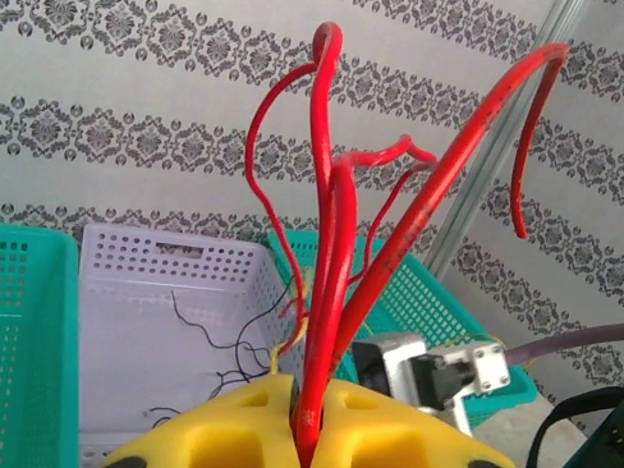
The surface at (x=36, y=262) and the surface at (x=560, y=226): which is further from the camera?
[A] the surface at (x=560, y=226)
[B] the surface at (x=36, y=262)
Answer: A
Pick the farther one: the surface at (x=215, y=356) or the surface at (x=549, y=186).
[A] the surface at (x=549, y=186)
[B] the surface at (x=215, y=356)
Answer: A
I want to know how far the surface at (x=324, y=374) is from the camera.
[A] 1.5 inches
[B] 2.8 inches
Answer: B
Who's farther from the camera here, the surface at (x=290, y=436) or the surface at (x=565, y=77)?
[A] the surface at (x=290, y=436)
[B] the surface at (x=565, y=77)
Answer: B
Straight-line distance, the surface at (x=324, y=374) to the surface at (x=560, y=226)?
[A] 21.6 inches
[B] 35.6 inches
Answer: B
